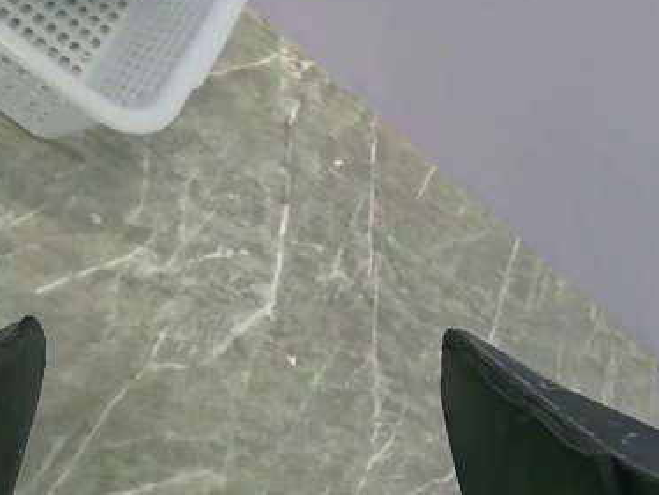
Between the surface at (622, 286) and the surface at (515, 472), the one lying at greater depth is the surface at (622, 286).
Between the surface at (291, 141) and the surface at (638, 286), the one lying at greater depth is the surface at (638, 286).
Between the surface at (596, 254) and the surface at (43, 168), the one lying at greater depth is the surface at (596, 254).
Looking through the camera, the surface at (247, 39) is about 59.5 cm away.
